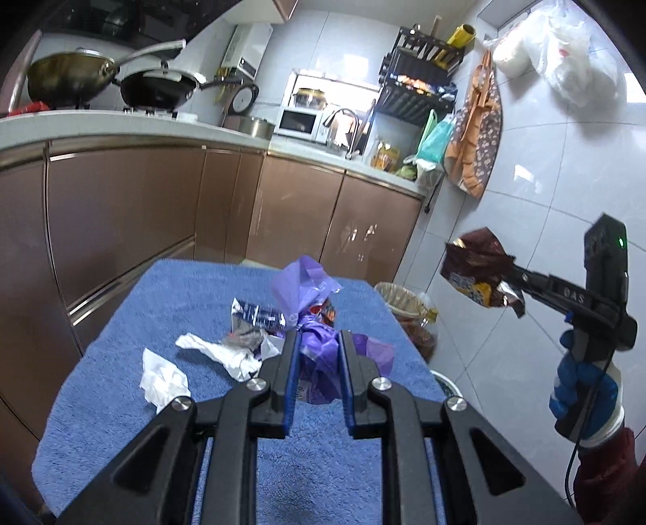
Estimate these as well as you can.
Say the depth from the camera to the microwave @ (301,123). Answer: 159.9cm.
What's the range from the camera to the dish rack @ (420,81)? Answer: 99.7cm.
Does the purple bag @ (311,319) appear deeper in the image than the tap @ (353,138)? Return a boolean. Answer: False
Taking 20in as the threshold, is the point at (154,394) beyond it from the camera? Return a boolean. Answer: False
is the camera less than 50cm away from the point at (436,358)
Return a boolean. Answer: False
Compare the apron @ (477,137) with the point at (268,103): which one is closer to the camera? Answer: The apron @ (477,137).
